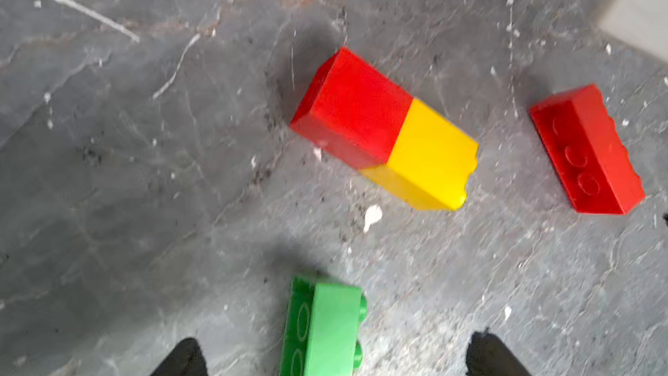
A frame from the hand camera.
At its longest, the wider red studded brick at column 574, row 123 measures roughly 7 centimeters.
